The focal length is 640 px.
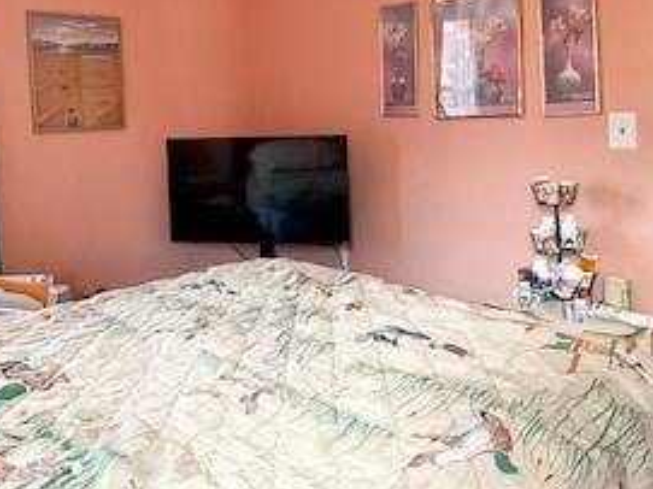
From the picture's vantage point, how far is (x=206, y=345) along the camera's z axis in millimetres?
1629

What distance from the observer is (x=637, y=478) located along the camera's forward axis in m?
1.22

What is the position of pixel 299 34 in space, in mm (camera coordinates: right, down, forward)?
(-143, -1132, 3298)

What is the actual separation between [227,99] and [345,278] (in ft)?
6.03

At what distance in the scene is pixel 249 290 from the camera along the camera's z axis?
204 cm

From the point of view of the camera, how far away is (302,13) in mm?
3259

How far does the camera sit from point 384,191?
3091 millimetres

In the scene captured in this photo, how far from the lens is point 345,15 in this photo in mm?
3050

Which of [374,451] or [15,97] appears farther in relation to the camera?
[15,97]

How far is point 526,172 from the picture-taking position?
2.52 meters

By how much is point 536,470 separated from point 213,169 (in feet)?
7.87

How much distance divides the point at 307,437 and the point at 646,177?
1577 millimetres

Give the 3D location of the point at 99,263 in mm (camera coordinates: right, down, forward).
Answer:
(-1099, 73, 3139)

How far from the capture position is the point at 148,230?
130 inches

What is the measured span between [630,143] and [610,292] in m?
0.51

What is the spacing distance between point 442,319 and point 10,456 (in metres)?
1.00

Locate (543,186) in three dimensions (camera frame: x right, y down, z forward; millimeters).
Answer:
(733, -209, 2185)

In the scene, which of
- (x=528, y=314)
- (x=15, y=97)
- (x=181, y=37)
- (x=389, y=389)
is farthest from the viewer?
(x=181, y=37)

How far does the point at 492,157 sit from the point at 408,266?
2.30 feet

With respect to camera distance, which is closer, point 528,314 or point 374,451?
point 374,451

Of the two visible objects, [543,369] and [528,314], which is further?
[528,314]

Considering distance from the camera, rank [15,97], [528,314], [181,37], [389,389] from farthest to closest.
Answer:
[181,37], [15,97], [528,314], [389,389]

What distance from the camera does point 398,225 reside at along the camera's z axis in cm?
307
